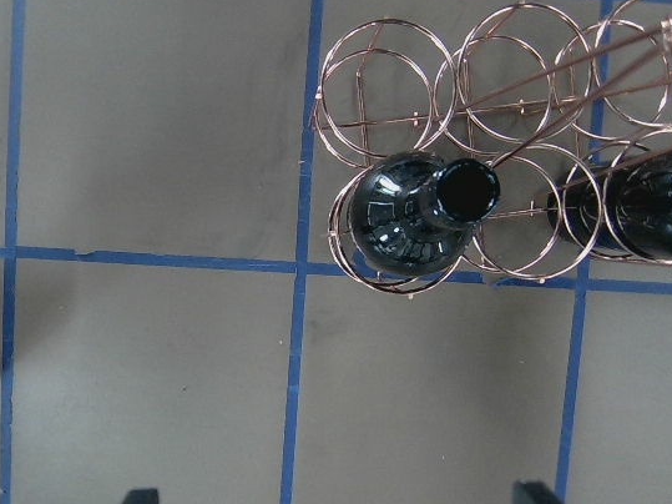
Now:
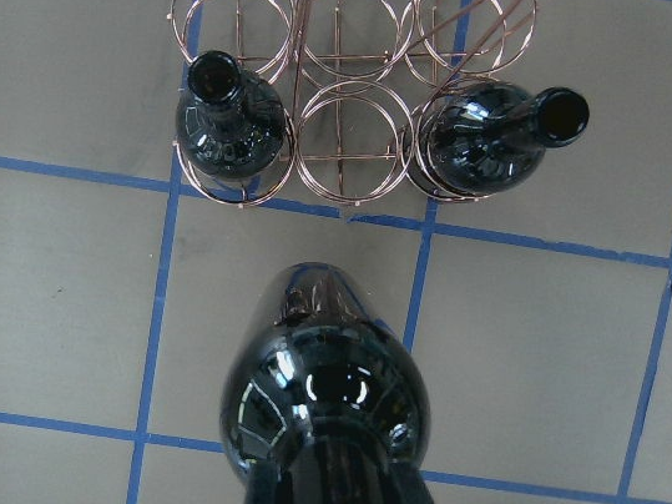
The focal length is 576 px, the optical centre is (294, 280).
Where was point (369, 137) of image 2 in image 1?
[509, 192]
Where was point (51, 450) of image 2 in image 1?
out of view
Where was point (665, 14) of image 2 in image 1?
out of view
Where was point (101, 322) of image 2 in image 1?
[231, 419]
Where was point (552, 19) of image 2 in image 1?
out of view
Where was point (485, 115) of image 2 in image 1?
out of view
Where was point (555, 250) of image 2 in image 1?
out of view
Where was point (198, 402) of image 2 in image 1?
[343, 497]
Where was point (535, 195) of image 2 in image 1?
out of view
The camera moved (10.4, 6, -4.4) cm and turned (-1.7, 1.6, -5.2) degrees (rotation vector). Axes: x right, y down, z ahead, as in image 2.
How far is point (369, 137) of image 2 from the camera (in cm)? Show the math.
Match in image 1: (509, 192)
Lens distortion: small
With the camera's turn undone = (509, 192) rotated by (1.7, -1.6, 5.2) degrees = (500, 194)
Parallax in x = 500 − 369 = 131 px
Pixels from centre = 500 − 294 = 206 px
Depth = (focal length × move right − pixels from centre × move ahead) / parallax = (576 × 10.4 − 206 × (-4.4)) / 131 = (5990.4 − (-906.4)) / 131 = 6896.8 / 131 = 52.6 cm
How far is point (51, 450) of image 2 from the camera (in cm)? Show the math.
Match in image 1: out of view, so can't triangulate
Depth by eye ≈ 55.7 cm
